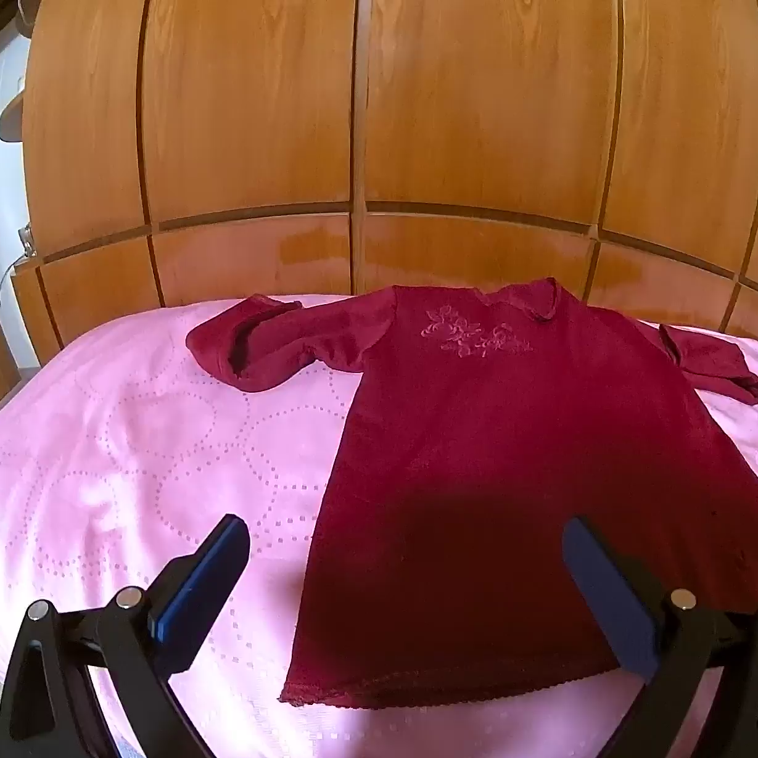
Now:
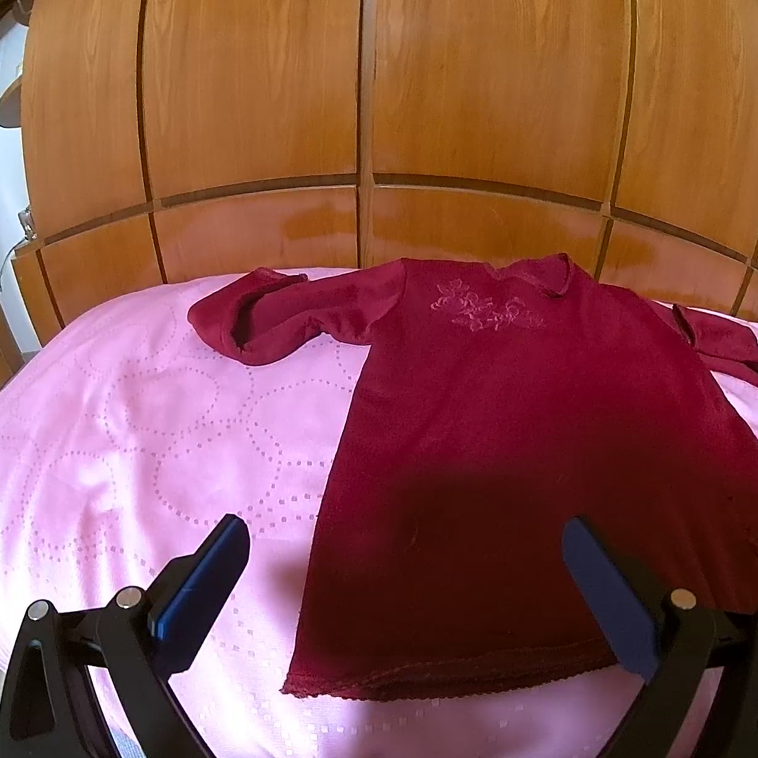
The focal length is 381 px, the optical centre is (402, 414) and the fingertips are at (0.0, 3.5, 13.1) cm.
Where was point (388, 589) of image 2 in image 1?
[379, 603]
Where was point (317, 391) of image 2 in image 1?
[311, 417]
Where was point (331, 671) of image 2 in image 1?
[326, 680]
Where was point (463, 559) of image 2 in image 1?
[451, 575]
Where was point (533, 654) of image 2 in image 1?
[518, 663]
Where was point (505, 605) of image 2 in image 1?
[491, 619]
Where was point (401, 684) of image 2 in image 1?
[391, 692]
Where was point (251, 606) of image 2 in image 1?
[250, 620]
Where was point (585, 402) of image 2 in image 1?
[570, 425]
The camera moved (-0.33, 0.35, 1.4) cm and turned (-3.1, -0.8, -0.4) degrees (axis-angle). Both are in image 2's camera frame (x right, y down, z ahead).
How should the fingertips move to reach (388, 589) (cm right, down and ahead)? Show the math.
Same point in image 1: (379, 603)
Lens distortion: too large to triangulate
Estimated depth ≈ 18.9 cm
Right of the camera ≈ -0.8 cm
Down from the camera ≈ 9.4 cm
Offset = (right, down, depth) - fingertips = (-0.8, 9.4, 18.9) - (0.0, 3.5, 13.1) = (-0.8, 5.9, 5.8) cm
Between the fingers? no
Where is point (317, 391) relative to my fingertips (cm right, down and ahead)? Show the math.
Same point in image 1: (311, 417)
Lens distortion: small
With the camera's turn undone = (311, 417) rotated by (3.1, 0.8, 0.4) degrees = (317, 396)
Disparity in y = 396 - 391 = 5 px, too small to triangulate
Estimated depth ≈ 33.2 cm
Right of the camera ≈ -7.6 cm
Down from the camera ≈ -2.0 cm
Offset = (right, down, depth) - fingertips = (-7.6, -2.0, 33.2) - (0.0, 3.5, 13.1) = (-7.6, -5.5, 20.1) cm
Between the fingers? no
